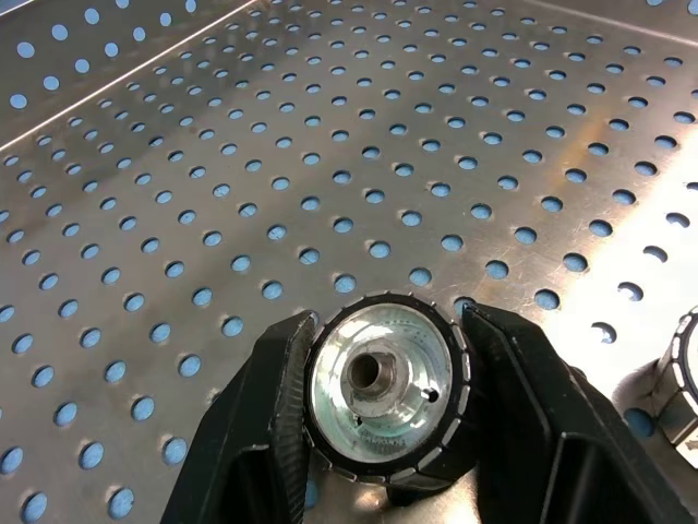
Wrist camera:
i need the depth for the spot at (496, 273)
Use centimetres. Format: JSON
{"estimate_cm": 13.6}
Find how much deeper the spot at (56, 62) is than the spot at (553, 404) in this image. Use centimetres. Format: JSON
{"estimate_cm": 13.9}
What's the depth of the spot at (22, 30) in this frame in centimetres? Format: JSON
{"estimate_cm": 18.7}
how far away is the spot at (353, 186) from the spot at (581, 131)
Use centimetres. Format: JSON
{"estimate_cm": 9.3}
Could you estimate how far the spot at (353, 186) is from the camera in centimetres? Format: JSON
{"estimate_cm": 16.6}
